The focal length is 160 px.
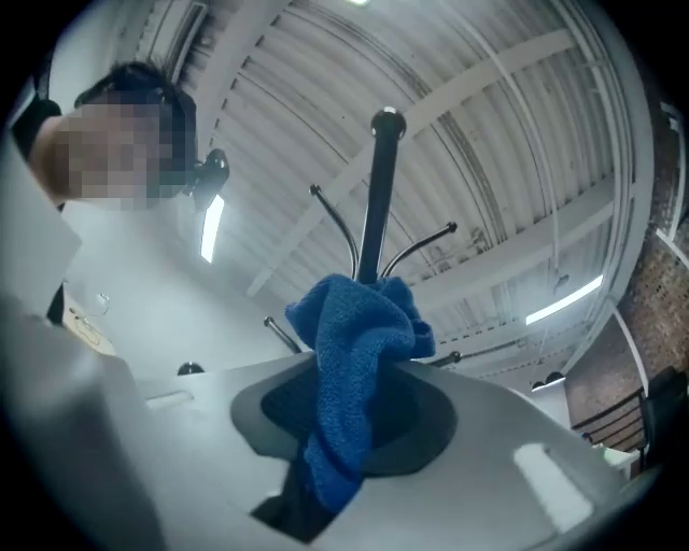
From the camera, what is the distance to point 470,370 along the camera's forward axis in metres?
3.44

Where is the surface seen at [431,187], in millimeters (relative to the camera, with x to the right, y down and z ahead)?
(756, -774, 1287)

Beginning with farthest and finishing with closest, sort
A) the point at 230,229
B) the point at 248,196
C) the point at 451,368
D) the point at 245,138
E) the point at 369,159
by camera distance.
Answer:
1. the point at 451,368
2. the point at 230,229
3. the point at 248,196
4. the point at 245,138
5. the point at 369,159

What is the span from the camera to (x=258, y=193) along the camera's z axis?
1.70 meters

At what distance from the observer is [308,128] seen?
3.776 feet

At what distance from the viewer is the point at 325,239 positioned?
1969 mm

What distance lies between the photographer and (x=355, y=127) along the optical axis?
1.09 m

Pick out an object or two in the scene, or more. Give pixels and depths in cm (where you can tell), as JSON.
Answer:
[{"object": "pole", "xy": [378, 203]}, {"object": "cloth", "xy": [355, 334], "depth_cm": 8.3}]

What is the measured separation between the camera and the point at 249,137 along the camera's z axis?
124.6 cm

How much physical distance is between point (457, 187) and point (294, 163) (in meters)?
1.57

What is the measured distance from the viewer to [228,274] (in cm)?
268.4

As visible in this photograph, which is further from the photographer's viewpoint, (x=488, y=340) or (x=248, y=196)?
(x=488, y=340)

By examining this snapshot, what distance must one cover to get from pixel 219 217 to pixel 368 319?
1801mm

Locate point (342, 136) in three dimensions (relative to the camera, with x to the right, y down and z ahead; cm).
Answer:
(-4.3, -118.4, 116.4)

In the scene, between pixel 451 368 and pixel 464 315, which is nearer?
pixel 464 315

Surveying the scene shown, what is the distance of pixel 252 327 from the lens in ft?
8.79

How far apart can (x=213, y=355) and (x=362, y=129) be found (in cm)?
355.9

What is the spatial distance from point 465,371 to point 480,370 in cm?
42.3
